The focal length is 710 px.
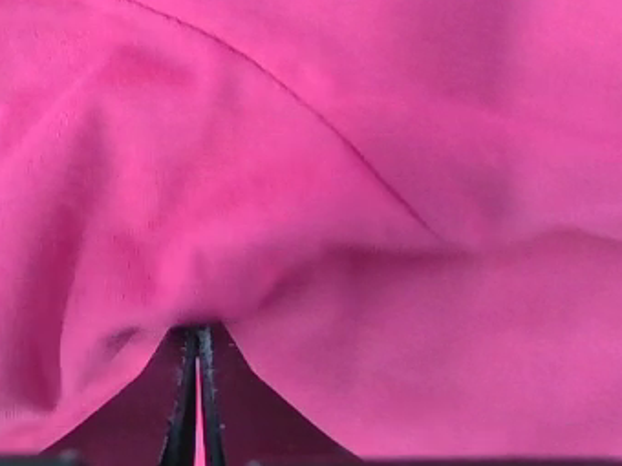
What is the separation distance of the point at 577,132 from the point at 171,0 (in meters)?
0.07

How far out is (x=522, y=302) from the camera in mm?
134

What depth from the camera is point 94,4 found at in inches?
5.10

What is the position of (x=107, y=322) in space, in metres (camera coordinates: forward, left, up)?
(0.146, 0.043, -0.019)

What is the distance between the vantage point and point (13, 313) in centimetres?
14.3

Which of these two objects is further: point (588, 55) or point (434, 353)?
point (434, 353)

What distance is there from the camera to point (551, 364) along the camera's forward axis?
13.6 centimetres

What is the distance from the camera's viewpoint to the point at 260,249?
13.3 cm

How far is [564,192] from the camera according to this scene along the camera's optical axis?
0.12 metres

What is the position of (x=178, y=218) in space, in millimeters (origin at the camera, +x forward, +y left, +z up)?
(136, 26, 3)

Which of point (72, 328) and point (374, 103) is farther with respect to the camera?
point (72, 328)

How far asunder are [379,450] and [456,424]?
0.060 ft

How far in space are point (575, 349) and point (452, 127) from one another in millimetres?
47

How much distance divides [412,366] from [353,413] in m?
0.02

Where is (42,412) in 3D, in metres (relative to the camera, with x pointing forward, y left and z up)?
(0.156, 0.062, -0.042)

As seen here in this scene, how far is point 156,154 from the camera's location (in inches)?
5.23

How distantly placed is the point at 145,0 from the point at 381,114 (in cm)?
4.7

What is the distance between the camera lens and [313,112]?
0.13 meters

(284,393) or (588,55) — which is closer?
(588,55)

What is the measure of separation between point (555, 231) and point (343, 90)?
43mm

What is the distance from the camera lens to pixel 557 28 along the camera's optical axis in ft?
0.38
